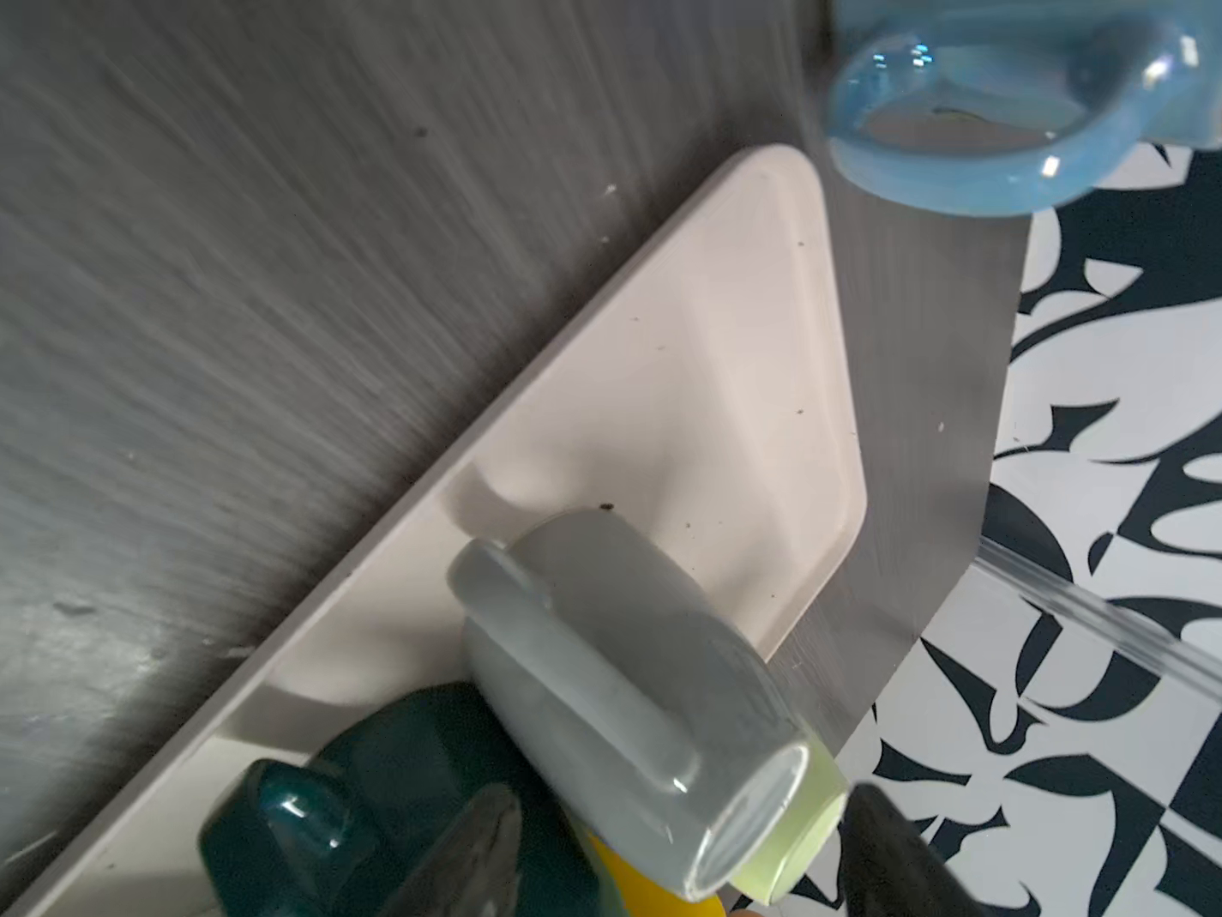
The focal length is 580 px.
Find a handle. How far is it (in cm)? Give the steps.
Pixel: (496, 588)
Edge pixels: (458, 556), (691, 778)
Size in pixels = sqrt((691 - 458)**2 + (778 - 556)**2) = 322 px
Actual size ~ 8.4 cm
Depth = focal length * actual size / size in pixels = 580 * 8.4 / 322 = 15.1 cm
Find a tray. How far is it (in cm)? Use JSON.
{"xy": [679, 413], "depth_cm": 22.0}
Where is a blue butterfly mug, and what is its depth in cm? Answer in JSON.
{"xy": [993, 101], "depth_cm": 15.8}
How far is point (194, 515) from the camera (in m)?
0.13
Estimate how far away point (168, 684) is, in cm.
13.9
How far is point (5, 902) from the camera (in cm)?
13.6
